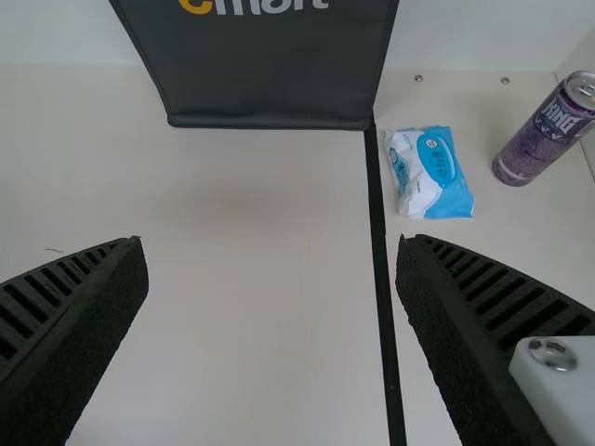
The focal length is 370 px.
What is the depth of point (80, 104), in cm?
55.6
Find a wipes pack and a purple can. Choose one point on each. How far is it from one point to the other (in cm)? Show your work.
Wipes pack: at (432, 173), depth ≈ 44.5 cm
Purple can: at (548, 133), depth ≈ 40.9 cm
Offset in the image plane ≈ 12.6 cm
Depth offset = 44.5 − 40.9 = 3.6 cm
Distance = √(offset in the image plane² + depth offset²) = √(12.6² + 3.6²) = 13.1 cm
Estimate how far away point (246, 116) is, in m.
0.53
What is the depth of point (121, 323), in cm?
9.6
